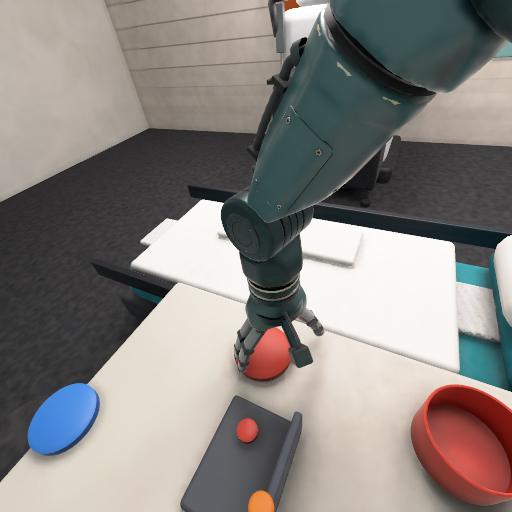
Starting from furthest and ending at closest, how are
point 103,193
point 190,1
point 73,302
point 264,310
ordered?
1. point 190,1
2. point 103,193
3. point 73,302
4. point 264,310

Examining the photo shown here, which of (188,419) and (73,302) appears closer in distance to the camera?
(188,419)

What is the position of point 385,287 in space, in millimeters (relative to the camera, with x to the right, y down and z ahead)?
(424, 103, 897)

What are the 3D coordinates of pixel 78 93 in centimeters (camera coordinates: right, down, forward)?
(-215.5, -197.3, 332.7)

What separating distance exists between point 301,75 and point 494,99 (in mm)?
3326

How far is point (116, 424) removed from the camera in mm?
380

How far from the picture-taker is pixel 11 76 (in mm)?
2748

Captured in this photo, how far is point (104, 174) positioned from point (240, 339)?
11.195ft

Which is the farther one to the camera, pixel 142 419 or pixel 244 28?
pixel 244 28

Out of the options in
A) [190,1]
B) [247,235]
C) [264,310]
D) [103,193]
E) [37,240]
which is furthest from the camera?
[190,1]

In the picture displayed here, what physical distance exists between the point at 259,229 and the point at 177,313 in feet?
1.158

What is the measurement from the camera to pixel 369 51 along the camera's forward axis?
102 millimetres

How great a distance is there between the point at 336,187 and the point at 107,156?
4133 mm

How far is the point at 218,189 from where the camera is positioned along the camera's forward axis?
1497 millimetres

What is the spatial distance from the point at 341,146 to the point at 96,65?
4531mm

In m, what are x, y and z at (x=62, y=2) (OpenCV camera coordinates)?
(-2.109, -2.763, 2.987)

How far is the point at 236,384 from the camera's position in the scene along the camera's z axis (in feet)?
1.321

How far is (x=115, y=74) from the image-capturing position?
3679mm

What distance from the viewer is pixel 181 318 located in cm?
50.3

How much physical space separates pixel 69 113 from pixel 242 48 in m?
2.183

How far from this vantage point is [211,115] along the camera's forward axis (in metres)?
3.718

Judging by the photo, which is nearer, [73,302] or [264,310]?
[264,310]

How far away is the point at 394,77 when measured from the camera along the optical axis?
110mm
